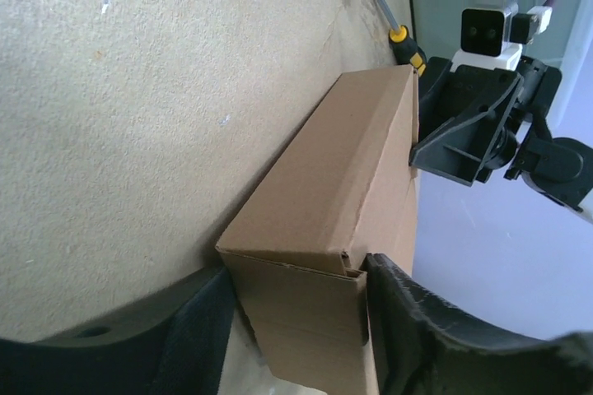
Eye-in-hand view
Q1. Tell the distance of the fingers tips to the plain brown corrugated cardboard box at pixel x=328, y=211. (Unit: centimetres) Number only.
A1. 2.6

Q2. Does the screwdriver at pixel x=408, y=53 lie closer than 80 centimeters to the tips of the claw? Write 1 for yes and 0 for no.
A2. 1

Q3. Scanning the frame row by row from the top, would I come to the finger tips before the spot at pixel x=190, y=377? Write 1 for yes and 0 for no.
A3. 1

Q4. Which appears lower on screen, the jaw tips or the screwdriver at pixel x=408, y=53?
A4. the jaw tips

